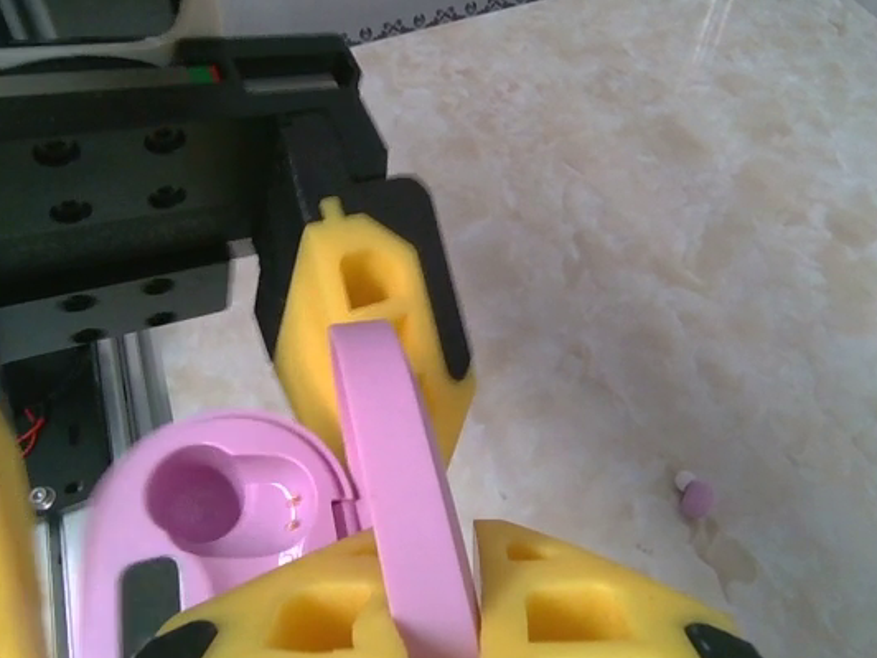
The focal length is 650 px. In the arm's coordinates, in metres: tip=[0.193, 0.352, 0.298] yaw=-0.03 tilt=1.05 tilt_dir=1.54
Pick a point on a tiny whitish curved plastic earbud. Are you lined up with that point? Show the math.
Tiny whitish curved plastic earbud: pixel (698, 493)
Going straight down, the gripper lands at: (454, 552)
Gap right in the image ≈ 0.141 m
Gap up in the image ≈ 0.096 m
Image right, in the arm's axes = (cos(yaw), sin(yaw)) = (cos(-0.03), sin(-0.03)) = (1.000, -0.030)
Image up, in the arm's axes = (-sin(yaw), cos(yaw)) = (0.030, 1.000)
Move = gap right × image right + gap up × image up = 0.141 × (1.000, -0.030) + 0.096 × (0.030, 1.000) = (0.144, 0.092) m
Goal = tip + move = (0.193, 0.352) + (0.144, 0.092) = (0.337, 0.444) m
Distance to move = √(0.144² + 0.092²) = 0.171 m
Lined up (within 0.02 m)? 0.171 ≥ 0.02, so no
